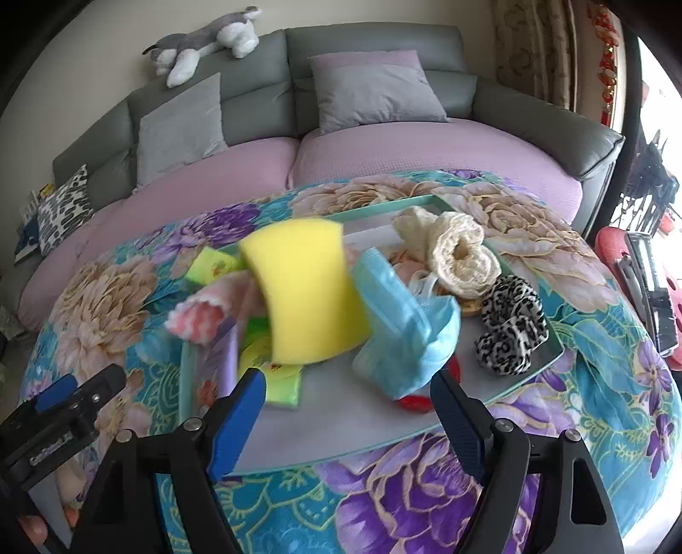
[INFO] the pink towel near x=205, y=315 camera depth: 0.20 meters
[INFO] the leopard scrunchie near x=512, y=328 distance to camera: 0.15 meters
[INFO] the cream scrunchie near x=460, y=256 camera range: 0.20 meters
[INFO] the yellow sponge near x=305, y=294 depth from viewpoint: 0.17 meters
